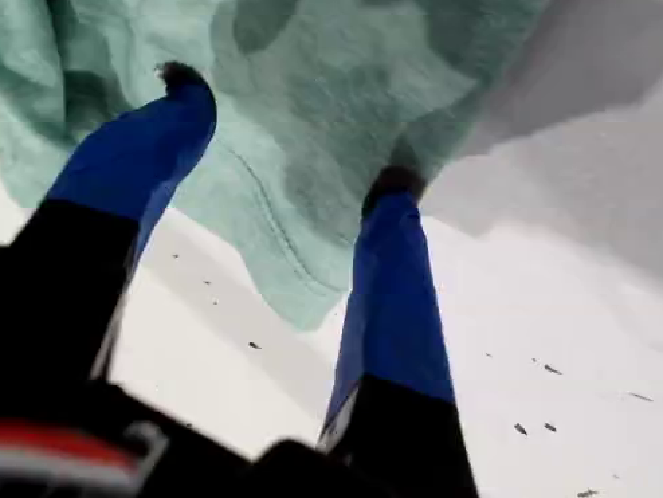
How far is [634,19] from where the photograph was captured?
0.394 ft

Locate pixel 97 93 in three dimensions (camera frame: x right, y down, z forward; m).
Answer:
(-0.071, -0.048, 0.207)

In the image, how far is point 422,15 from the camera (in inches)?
5.21

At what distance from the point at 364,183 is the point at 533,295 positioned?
0.172ft

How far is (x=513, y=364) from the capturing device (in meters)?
0.18

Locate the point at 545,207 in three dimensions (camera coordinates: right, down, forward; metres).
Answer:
(0.050, -0.010, 0.151)

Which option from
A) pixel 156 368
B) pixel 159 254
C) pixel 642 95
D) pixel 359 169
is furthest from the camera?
pixel 156 368

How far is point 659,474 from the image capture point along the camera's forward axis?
0.18 metres

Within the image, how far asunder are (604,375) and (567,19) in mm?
91

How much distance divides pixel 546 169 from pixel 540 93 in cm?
1.8

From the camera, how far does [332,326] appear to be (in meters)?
0.22

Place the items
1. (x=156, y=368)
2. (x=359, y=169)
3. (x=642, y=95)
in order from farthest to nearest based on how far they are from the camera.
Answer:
1. (x=156, y=368)
2. (x=359, y=169)
3. (x=642, y=95)

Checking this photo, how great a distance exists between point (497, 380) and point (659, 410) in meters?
0.04

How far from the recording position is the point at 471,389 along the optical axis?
0.20 meters

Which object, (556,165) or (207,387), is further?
(207,387)

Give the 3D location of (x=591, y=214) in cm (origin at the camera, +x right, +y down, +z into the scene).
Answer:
(5.8, -0.8, 14.5)

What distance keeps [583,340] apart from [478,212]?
43 millimetres

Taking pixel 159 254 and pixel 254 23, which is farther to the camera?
pixel 159 254

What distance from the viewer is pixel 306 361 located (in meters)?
0.24

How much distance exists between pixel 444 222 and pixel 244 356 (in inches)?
4.98

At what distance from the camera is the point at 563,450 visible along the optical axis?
19.2 cm

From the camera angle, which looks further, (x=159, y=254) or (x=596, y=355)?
(x=159, y=254)

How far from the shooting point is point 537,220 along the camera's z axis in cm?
15.4
